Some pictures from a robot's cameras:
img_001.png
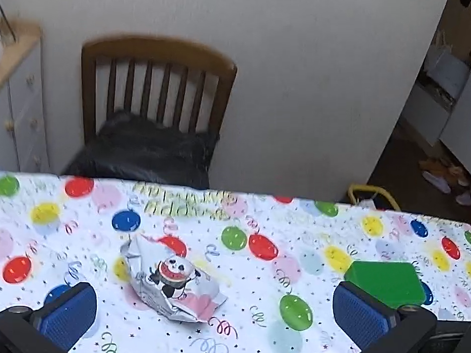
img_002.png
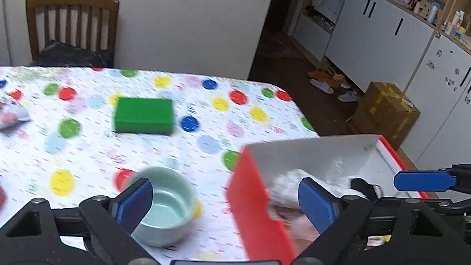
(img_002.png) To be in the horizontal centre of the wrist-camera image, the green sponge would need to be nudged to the right.
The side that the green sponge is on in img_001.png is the right.
